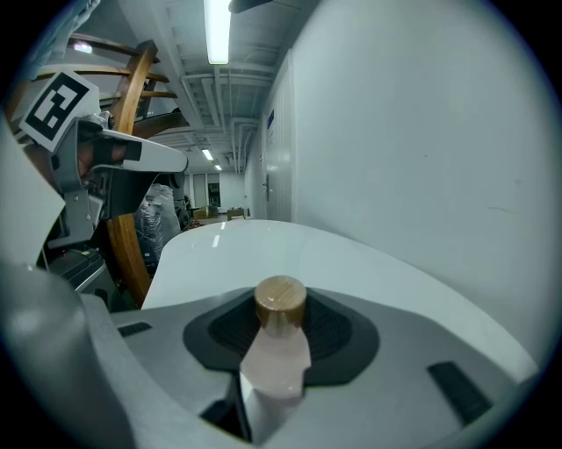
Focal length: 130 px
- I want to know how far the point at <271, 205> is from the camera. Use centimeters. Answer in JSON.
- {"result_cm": 128.7}
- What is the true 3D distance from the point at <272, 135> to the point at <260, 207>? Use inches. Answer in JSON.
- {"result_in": 40.6}
